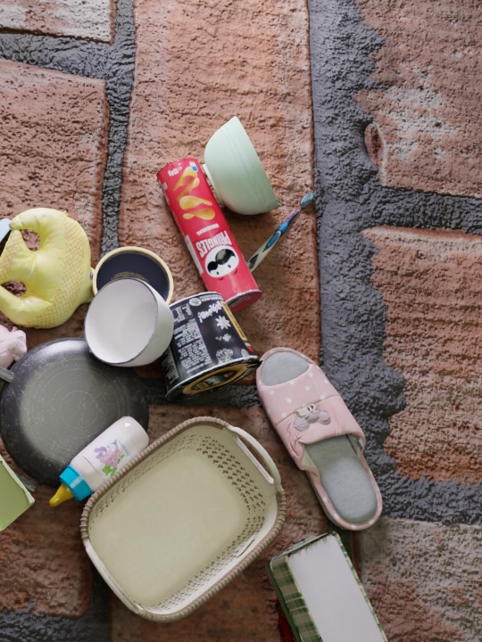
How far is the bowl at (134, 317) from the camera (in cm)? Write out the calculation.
Edge pixels: (129, 277), (129, 367)
Real size parallel to the image plane: about 11.6 cm
Apparent size = 367 - 277 = 90 px
Focal length: about 820 px
Depth = focal length * real size / apparent size = 820 * 11.6 / 90 = 105.7 cm
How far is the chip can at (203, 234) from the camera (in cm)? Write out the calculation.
Edge pixels: (172, 161), (242, 308)
Real size parallel to the image plane: about 23.9 cm
Apparent size = sqrt((242 - 172)^2 + (308 - 161)^2) = 163 px
Depth = focal length * real size / apparent size = 820 * 23.9 / 163 = 120.2 cm
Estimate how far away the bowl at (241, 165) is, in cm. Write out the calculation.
Edge pixels: (225, 123), (265, 212)
Real size parallel to the image plane: about 14.5 cm
Apparent size = sqrt((265 - 225)^2 + (212 - 123)^2) = 98 px
Depth = focal length * real size / apparent size = 820 * 14.5 / 98 = 121.3 cm
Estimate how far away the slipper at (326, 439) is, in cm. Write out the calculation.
Edge pixels: (267, 351), (374, 524)
Real size parallel to the image plane: about 28.0 cm
Apparent size = sqrt((374 - 267)^2 + (524 - 351)^2) = 203 px
Depth = focal length * real size / apparent size = 820 * 28.0 / 203 = 113.1 cm
